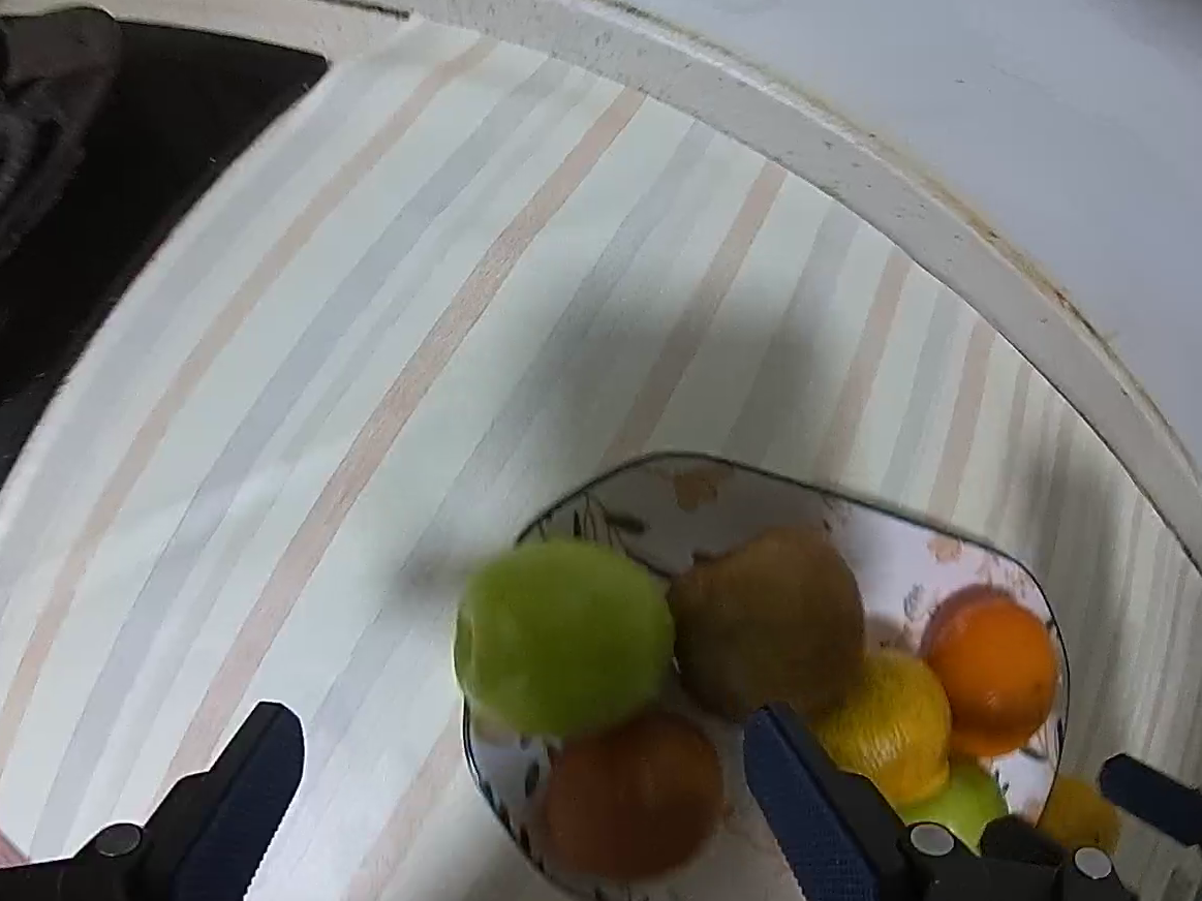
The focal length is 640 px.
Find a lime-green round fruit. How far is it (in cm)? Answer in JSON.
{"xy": [564, 634], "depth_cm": 15.6}
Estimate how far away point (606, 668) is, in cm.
15.8
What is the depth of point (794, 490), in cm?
21.4
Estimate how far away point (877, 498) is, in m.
0.246
